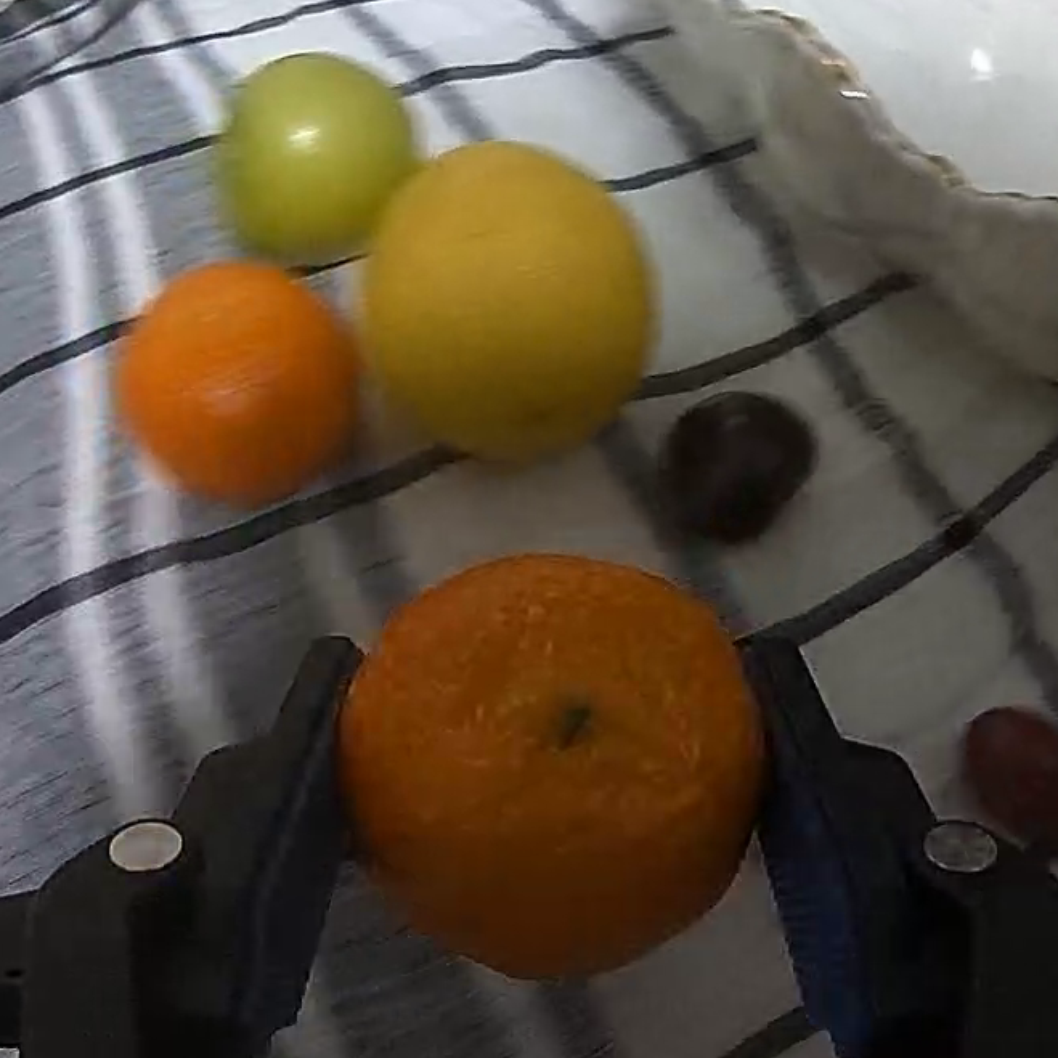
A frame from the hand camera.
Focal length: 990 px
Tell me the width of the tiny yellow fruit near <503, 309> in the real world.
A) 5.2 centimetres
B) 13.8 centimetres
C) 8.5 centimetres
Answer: A)
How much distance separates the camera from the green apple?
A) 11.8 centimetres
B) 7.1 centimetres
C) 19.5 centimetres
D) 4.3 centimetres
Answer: C)
